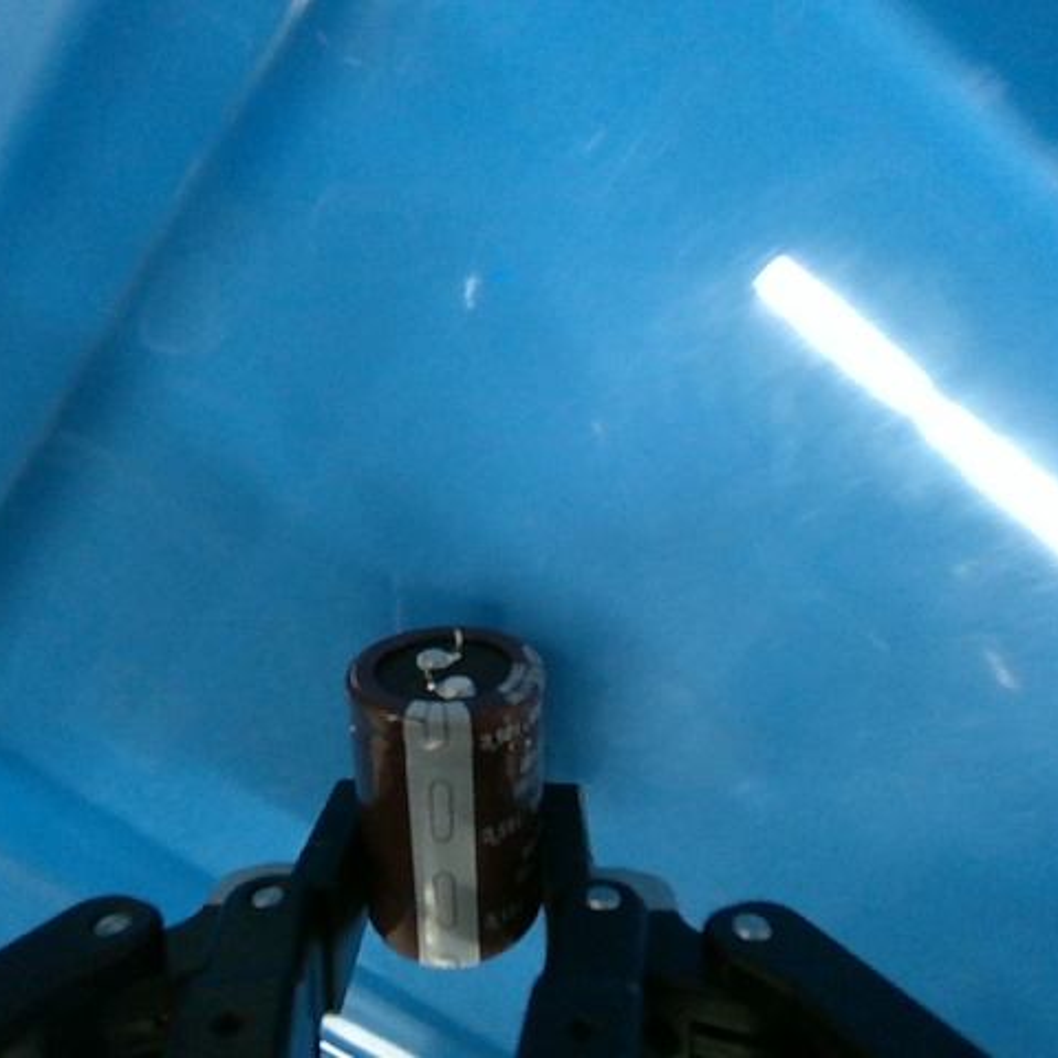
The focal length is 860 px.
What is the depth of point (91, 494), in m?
0.139
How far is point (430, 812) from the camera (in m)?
0.118
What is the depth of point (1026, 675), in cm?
14.7
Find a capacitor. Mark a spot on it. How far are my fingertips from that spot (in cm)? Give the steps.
Where the fingertips would meet: at (456, 861), depth ≈ 16.4 cm
Capacitor: at (446, 699), depth ≈ 11.9 cm
Forward = object depth − fingertip depth = 11.9 − 16.4 = -4.5 cm
Right of the fingertips ≈ 0.1 cm
Down from the fingertips ≈ -4.0 cm
Total distance = √(forward² + right² + down²) = √((-4.5)² + 0.1² + (-4.0)²) = 6.0 cm
